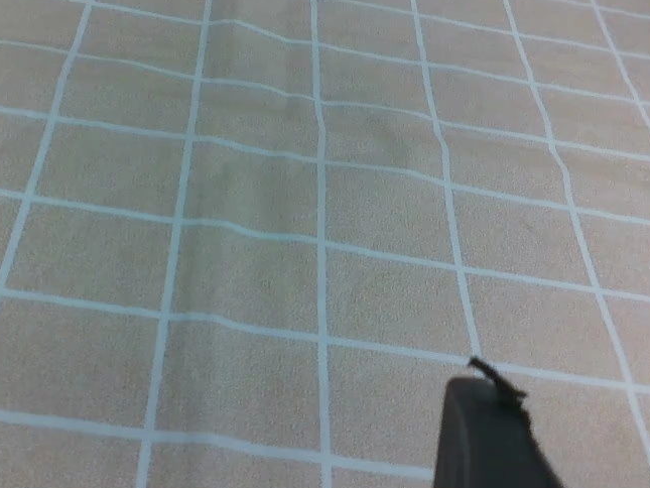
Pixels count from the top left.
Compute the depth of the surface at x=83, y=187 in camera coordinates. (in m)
Roughly 0.285 m

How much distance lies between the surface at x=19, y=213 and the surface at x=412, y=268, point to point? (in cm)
Roughly 12.7 cm

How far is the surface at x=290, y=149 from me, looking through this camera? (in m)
Roughly 0.331 m

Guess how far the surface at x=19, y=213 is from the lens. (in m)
Roughly 0.270 m

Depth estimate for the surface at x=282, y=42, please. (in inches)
Roughly 15.0 in

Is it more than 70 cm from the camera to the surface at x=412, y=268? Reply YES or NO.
NO

